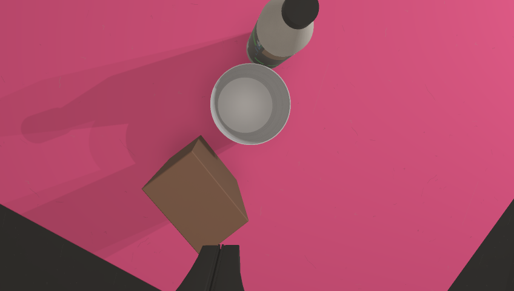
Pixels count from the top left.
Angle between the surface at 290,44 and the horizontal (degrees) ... 66
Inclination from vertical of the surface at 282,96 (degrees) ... 5
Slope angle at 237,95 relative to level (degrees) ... 0
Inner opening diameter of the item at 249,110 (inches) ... 4
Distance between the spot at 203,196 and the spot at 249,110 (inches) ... 7
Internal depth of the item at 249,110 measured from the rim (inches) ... 3
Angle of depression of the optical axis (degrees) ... 79
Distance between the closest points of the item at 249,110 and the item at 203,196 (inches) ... 1
